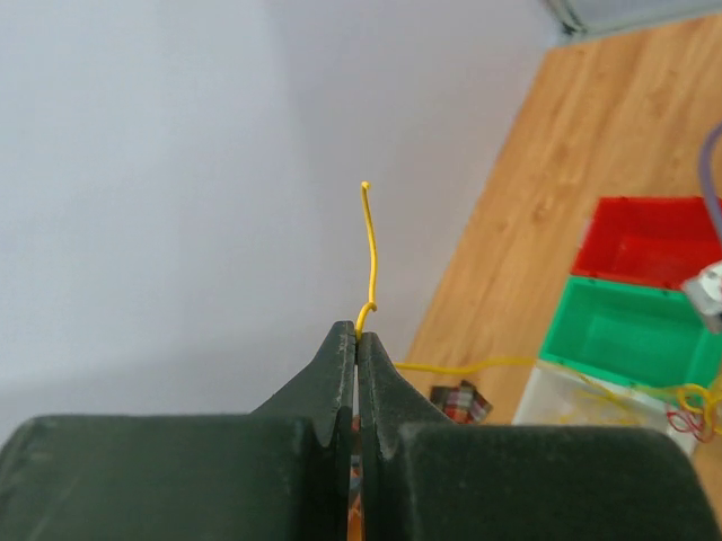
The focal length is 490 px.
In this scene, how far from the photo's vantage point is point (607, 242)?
67.8 cm

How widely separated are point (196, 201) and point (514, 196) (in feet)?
1.818

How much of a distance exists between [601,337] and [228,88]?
2.010 feet

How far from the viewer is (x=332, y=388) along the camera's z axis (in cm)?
9.4

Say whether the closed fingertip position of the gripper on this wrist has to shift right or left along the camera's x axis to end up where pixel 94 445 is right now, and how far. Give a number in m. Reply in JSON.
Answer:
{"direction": "left", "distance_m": 0.017}

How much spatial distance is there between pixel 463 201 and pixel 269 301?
1.393 feet

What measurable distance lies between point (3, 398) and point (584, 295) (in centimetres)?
74.8

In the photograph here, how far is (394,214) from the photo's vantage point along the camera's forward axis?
852 mm

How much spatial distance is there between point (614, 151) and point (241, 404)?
70.5 centimetres

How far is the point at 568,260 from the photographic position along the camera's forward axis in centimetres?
75.6

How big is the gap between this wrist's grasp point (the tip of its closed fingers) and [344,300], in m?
0.679

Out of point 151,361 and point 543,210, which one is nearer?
point 151,361

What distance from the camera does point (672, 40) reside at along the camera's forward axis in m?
0.780

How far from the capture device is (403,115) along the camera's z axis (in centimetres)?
82.5

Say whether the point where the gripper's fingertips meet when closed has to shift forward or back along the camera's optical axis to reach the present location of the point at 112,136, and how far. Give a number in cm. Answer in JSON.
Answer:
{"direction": "forward", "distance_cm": 44.6}

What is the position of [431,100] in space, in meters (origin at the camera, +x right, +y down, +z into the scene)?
(0.123, -0.297, 0.854)

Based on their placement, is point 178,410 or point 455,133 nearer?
point 178,410

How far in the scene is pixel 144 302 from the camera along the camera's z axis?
650mm

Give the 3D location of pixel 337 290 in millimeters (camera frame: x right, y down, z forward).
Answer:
(-39, 33, 816)

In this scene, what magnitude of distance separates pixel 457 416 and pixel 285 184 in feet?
1.470

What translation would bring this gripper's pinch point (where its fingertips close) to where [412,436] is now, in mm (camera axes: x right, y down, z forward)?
(5, -8, -114)

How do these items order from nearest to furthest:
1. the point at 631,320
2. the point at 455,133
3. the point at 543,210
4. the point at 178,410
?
the point at 631,320
the point at 178,410
the point at 543,210
the point at 455,133

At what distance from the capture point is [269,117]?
0.700 meters

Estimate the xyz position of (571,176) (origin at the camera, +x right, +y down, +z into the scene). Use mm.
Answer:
(352, -158, 815)

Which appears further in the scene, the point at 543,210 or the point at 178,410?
the point at 543,210

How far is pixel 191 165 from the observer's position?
0.653 meters

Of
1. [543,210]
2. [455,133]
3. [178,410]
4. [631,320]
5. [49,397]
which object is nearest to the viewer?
[49,397]
